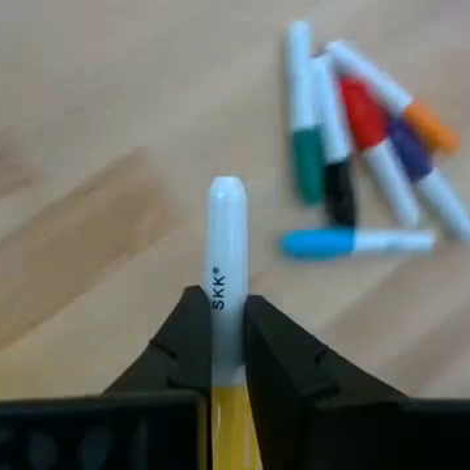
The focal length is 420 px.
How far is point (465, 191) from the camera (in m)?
0.233
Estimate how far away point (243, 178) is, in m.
0.208
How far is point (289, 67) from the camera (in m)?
0.202
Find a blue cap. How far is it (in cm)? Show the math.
Location: (307, 243)
Edges: (281, 244), (353, 244)
Size in pixels = 353 - 281 = 72 px
Real size ~ 3.6 cm
Depth = focal length * real size / size in pixels = 420 * 3.6 / 72 = 21.0 cm
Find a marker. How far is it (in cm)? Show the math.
Location: (405, 106)
Edges: (332, 43), (457, 151)
Size in pixels = sqrt((457 - 332)**2 + (151 - 43)**2) = 165 px
Real size ~ 8.6 cm
Depth = focal length * real size / size in pixels = 420 * 8.6 / 165 = 21.9 cm
